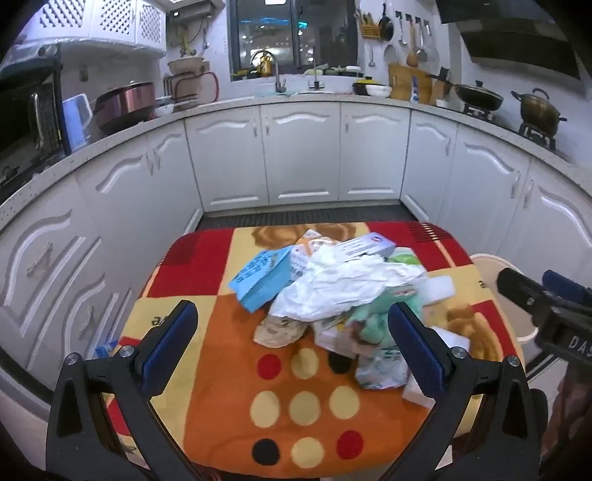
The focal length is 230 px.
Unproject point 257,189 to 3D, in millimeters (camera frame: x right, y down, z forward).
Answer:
(-223, -337, 1405)

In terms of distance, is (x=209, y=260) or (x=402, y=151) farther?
(x=402, y=151)

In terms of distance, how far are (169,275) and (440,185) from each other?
49.59 inches

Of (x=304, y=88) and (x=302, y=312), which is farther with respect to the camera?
(x=304, y=88)

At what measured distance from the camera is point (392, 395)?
6.71 inches

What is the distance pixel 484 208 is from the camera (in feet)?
2.336

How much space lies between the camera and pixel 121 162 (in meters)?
0.567

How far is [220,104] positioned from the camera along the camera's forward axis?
1.056 metres

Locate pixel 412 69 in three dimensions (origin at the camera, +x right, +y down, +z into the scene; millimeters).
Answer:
(821, -1189, 1070)

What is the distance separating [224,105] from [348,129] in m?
0.727

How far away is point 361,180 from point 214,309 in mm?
1357

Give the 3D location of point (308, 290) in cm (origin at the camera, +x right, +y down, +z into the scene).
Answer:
(1.4, 4.5, 21.1)

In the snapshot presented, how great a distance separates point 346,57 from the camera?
1369 mm

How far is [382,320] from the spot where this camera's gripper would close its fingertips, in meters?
0.100

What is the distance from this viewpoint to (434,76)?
3.551ft

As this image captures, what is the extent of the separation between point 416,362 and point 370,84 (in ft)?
5.119

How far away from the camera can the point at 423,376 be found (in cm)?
6.8

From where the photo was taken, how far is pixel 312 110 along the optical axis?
112.2 centimetres

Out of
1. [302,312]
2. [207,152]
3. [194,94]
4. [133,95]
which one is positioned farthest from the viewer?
[194,94]

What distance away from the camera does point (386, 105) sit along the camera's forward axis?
3.609ft

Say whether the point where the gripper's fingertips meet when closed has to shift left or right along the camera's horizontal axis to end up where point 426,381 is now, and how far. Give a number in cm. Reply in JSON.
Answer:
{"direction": "right", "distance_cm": 5.2}

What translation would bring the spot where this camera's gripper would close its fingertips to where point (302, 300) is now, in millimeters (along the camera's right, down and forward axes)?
(9, 19, 78)

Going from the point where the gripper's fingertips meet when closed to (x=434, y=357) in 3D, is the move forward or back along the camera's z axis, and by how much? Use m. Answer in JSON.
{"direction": "back", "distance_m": 0.066}

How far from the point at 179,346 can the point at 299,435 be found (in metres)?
0.151

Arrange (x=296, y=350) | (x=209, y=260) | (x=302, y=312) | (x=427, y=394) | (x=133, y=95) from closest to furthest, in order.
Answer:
(x=427, y=394) → (x=302, y=312) → (x=296, y=350) → (x=209, y=260) → (x=133, y=95)

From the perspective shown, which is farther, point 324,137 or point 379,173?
point 379,173

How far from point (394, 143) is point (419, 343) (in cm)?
147.6
